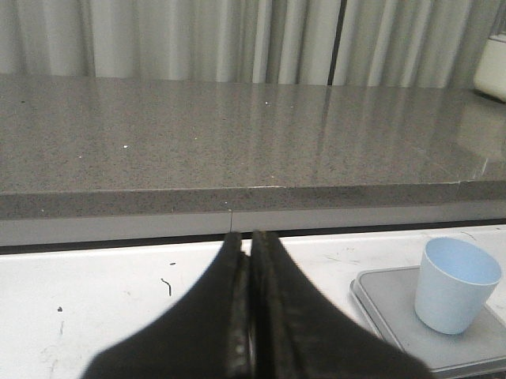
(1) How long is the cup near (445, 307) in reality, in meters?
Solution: around 0.101 m
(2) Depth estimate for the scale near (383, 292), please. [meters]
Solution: About 0.470 m.
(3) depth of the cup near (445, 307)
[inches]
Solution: 15.7 in from the camera.
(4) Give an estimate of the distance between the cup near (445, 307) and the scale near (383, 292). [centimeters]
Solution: About 8.2 cm, straight-line.
